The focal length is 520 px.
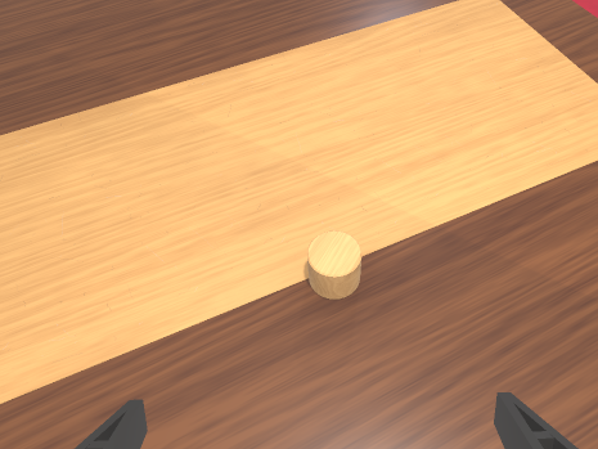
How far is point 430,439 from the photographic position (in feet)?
0.926

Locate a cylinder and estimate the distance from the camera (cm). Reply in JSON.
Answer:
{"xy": [335, 264], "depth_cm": 31.7}

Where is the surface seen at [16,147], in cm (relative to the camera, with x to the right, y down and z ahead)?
(-22.6, -6.1, 43.6)

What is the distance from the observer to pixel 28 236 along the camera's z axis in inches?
15.02

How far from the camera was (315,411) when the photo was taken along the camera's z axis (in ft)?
0.970

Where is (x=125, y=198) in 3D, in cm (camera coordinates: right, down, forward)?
(-12.8, -1.8, 39.7)

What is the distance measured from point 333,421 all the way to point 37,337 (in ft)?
0.628

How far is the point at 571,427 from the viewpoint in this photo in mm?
280

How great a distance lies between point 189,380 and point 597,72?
426 millimetres

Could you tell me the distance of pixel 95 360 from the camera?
32.2cm

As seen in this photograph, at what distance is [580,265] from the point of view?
0.341m

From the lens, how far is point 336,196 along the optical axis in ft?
1.271

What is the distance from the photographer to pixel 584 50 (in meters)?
0.474
